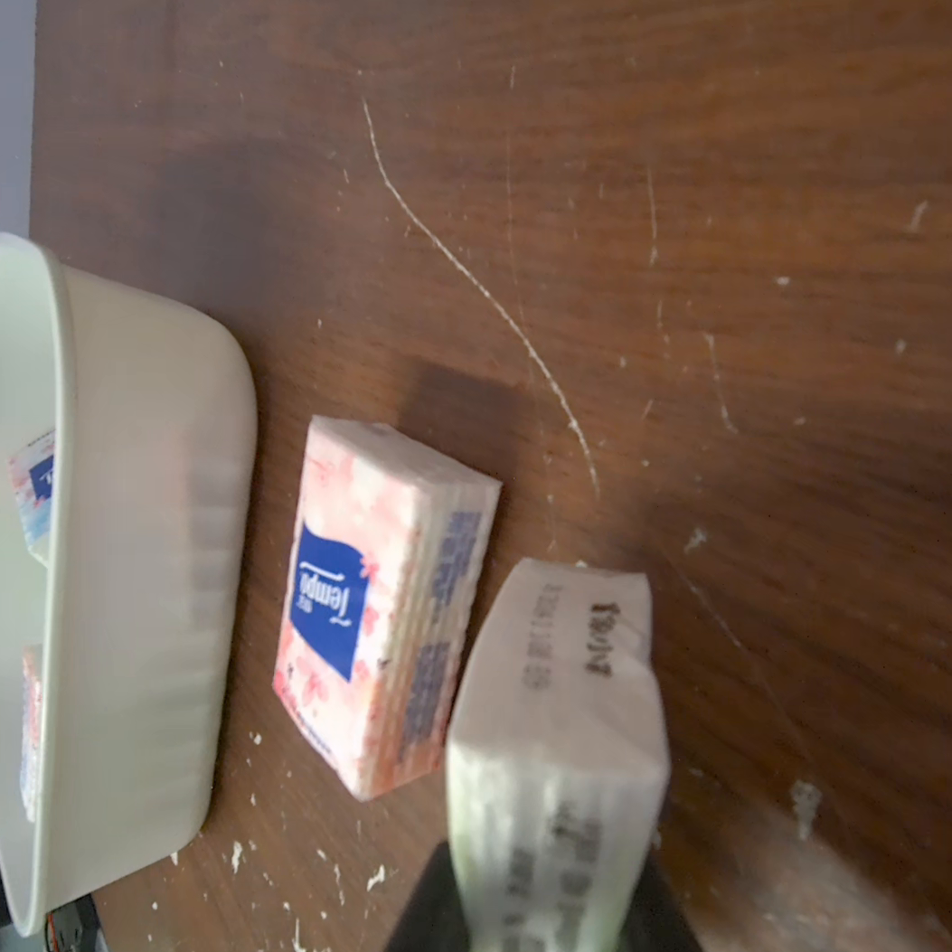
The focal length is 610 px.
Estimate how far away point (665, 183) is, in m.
0.114
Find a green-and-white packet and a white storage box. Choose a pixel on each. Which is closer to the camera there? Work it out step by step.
Green-and-white packet: pixel (559, 752), depth ≈ 6.8 cm
White storage box: pixel (107, 363), depth ≈ 18.1 cm
Depths: 6.8 < 18.1
Closer to the camera: green-and-white packet
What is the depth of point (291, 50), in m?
0.205
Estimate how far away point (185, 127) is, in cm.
26.7
